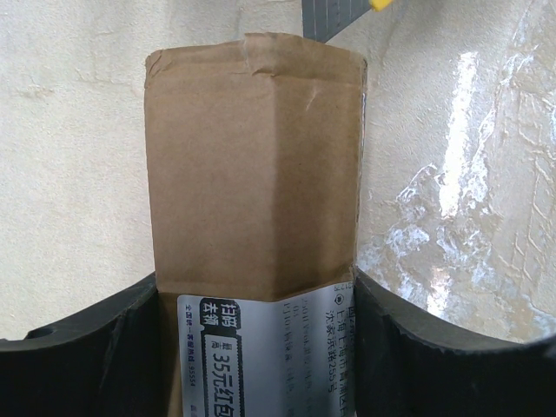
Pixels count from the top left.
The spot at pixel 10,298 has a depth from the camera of 22.3 cm.
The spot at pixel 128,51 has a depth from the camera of 19.3 cm.
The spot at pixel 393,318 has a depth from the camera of 8.3 cm.
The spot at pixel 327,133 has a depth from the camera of 10.0 cm.
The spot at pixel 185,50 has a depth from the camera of 9.5 cm.
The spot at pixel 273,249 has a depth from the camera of 9.3 cm.
